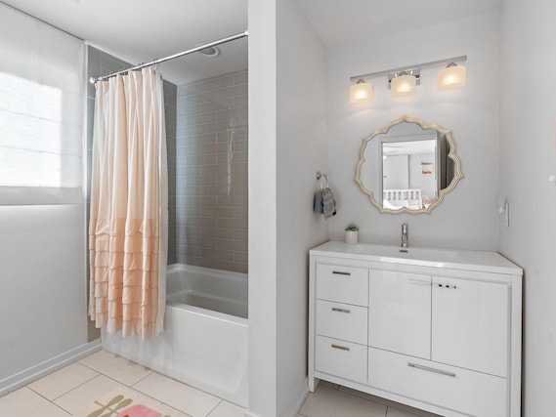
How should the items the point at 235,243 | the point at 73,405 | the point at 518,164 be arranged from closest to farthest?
the point at 518,164
the point at 73,405
the point at 235,243

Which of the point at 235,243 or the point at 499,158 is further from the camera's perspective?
the point at 235,243

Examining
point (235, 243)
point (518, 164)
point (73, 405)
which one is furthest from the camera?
point (235, 243)

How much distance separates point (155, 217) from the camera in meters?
1.97

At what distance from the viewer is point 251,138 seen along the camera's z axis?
1567mm

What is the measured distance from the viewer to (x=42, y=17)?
6.46 feet

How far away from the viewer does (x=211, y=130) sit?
2.97 m

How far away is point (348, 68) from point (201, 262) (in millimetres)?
2360

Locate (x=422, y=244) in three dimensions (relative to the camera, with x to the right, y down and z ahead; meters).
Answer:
(1.05, 0.26, 2.02)

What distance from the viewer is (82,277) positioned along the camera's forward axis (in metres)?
2.28

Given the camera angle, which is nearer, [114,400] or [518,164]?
[518,164]

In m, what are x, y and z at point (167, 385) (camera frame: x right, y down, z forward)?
(-0.76, 1.22, 1.94)

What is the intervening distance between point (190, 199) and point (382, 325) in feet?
7.63

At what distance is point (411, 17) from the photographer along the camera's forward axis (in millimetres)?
1881

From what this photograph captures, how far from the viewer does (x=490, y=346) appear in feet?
4.60

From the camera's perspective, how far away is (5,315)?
1.86 m

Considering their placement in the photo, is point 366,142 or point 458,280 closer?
point 458,280

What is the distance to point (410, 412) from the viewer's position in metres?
1.68

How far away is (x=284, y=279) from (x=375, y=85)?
5.30ft

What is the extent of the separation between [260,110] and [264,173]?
0.34 metres

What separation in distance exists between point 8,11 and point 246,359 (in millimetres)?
2693

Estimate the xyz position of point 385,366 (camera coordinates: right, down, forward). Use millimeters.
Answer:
(633, 933, 1647)

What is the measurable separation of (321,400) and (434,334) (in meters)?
0.84
